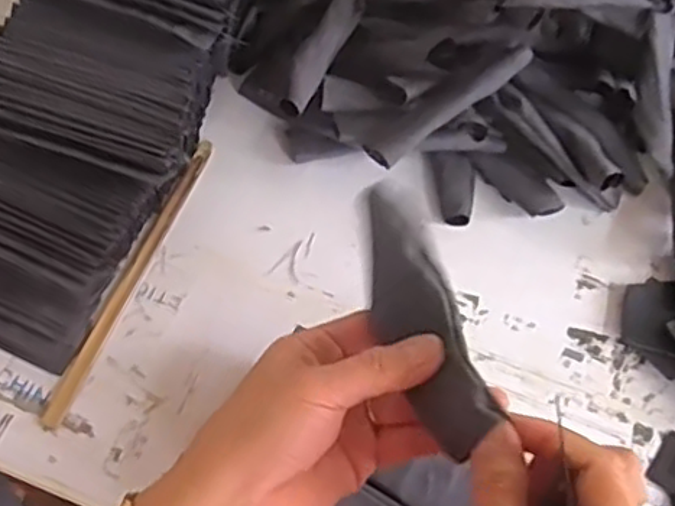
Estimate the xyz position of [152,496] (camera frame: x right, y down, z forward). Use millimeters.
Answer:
(-80, 105, 344)

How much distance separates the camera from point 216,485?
0.341 metres

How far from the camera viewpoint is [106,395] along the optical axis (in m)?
0.563

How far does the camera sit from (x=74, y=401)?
556 millimetres

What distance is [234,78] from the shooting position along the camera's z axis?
719mm

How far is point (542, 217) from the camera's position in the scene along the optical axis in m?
0.703

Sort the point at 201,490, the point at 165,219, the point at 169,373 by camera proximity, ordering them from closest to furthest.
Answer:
1. the point at 201,490
2. the point at 169,373
3. the point at 165,219

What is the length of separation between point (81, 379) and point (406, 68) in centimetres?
36.2

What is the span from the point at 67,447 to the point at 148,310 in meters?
0.118

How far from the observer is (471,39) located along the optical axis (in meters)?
0.672

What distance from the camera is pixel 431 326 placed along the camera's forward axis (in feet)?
1.214

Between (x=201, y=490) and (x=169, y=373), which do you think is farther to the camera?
(x=169, y=373)

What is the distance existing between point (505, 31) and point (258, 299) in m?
0.292

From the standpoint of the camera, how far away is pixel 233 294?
2.048 feet

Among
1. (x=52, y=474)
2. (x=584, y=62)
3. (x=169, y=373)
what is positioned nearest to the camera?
(x=52, y=474)

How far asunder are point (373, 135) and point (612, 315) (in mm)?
232

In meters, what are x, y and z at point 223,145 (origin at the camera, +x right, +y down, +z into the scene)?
(-0.098, -0.092, 0.694)

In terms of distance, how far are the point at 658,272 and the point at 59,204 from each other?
0.473 m

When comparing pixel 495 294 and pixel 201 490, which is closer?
pixel 201 490

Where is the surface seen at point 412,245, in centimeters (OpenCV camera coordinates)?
(3.5, -0.4, 39.7)

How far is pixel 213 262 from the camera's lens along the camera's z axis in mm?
638

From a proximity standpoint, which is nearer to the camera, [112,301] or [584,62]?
[112,301]

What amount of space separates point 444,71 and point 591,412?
11.31 inches
